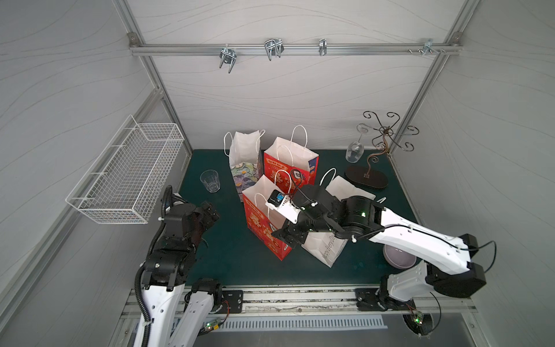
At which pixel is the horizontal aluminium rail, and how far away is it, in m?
(135, 49), 0.781 m
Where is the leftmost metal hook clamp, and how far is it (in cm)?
(230, 55), 80.9 cm
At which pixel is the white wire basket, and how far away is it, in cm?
(125, 183), 69.7 cm
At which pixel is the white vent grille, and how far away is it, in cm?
(302, 323), 71.2 cm
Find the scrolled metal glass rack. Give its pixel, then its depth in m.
(374, 178), 1.086 m
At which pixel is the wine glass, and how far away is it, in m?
(354, 152), 0.945 m
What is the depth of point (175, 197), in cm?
55.0
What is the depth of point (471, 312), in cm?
73.7
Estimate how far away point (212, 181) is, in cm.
106.6
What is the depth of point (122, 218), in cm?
58.3
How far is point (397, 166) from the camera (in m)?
1.23
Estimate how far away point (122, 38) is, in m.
0.76
